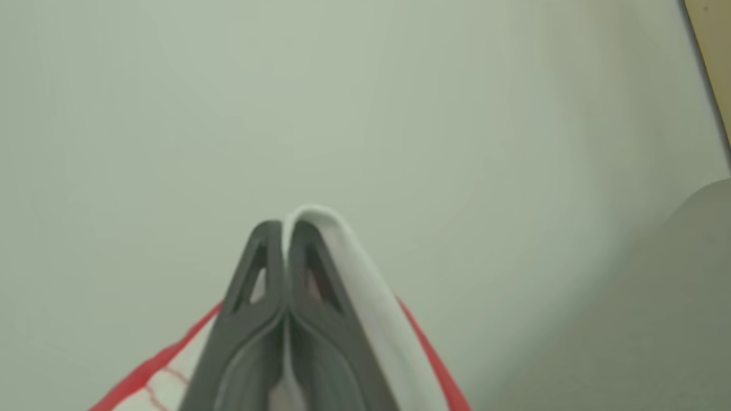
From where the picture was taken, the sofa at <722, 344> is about 691 mm away.
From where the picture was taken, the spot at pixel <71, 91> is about 568 mm away.
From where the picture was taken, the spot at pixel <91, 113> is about 582 mm away.
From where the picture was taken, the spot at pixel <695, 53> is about 1433 mm away.
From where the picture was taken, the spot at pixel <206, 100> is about 669 mm away.
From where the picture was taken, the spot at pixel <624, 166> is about 1200 mm away.
